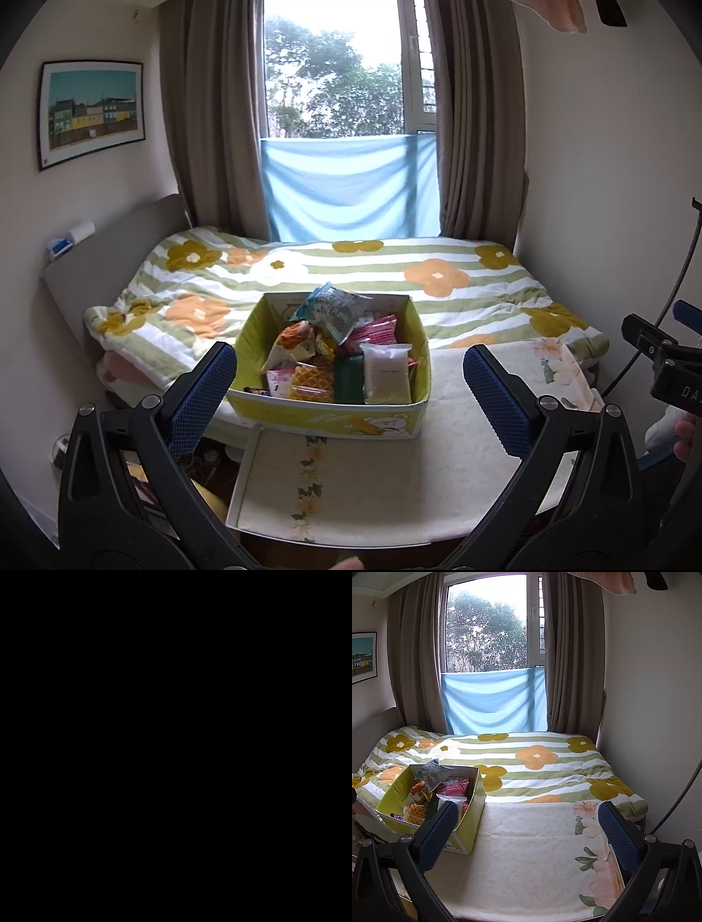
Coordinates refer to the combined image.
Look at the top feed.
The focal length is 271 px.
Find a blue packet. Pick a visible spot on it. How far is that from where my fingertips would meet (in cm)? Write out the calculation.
Where the fingertips would meet: pixel (351, 340), depth ≈ 13.1 cm
Blue packet: pixel (331, 309), depth ≈ 46.4 cm
Forward = object depth - fingertip depth = 46.4 - 13.1 = 33.3 cm
Right of the fingertips ≈ -3.6 cm
Down from the fingertips ≈ 3.5 cm
Distance = √(forward² + right² + down²) = √(33.3² + (-3.6)² + 3.5²) = 33.7 cm
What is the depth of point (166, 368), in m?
0.679
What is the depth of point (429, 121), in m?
1.481
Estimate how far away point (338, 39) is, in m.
1.304
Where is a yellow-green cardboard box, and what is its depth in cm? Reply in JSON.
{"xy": [328, 417], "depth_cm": 34.5}
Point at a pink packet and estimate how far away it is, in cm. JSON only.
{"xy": [375, 333], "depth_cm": 46.3}
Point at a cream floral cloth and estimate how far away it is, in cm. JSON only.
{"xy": [373, 482], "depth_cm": 32.0}
